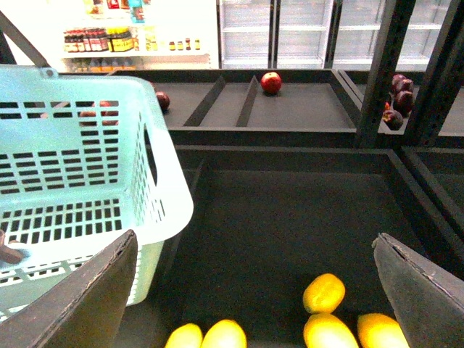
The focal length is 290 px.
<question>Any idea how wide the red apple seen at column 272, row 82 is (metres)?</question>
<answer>About 0.097 m</answer>
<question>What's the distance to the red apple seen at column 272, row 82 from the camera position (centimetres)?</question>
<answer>About 132.2 cm</answer>
